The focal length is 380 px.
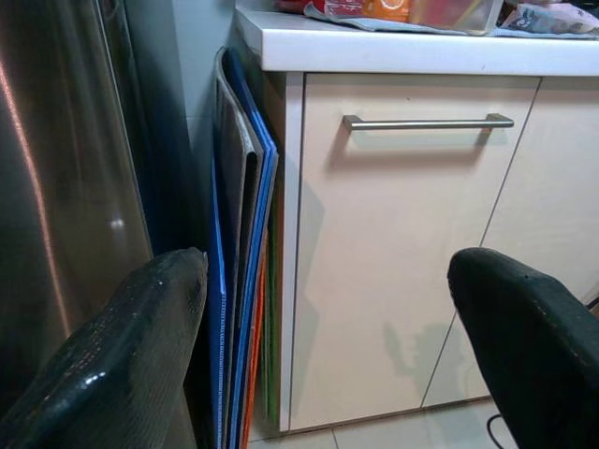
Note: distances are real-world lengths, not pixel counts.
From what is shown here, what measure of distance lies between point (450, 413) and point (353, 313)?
47.2cm

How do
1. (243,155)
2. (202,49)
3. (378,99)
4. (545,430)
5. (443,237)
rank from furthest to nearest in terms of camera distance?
(202,49) → (443,237) → (378,99) → (243,155) → (545,430)

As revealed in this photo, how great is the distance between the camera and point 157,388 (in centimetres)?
7.1

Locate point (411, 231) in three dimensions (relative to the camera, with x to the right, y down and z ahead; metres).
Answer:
(0.153, 0.008, 0.542)

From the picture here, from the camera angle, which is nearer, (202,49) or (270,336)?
(270,336)

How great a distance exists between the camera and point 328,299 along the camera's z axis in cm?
59.0

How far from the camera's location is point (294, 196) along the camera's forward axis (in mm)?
471

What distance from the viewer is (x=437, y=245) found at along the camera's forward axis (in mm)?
570

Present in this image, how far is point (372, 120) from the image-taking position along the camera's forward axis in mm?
434

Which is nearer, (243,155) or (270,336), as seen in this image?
(243,155)

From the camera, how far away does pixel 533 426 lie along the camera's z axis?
70mm

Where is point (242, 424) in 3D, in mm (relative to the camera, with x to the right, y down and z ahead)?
(-89, 291, 559)

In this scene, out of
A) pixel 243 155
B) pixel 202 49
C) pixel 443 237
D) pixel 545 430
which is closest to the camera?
pixel 545 430

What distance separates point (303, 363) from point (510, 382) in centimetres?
63.6

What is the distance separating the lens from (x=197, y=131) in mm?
915

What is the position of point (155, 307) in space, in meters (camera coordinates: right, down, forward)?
(-0.027, 0.015, 0.071)

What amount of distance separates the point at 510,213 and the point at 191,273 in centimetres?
58.1

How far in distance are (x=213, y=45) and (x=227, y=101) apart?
1.538 feet

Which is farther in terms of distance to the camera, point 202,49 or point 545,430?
point 202,49

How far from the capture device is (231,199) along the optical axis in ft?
1.27

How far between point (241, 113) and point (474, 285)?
1.167 ft

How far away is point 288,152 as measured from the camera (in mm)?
438
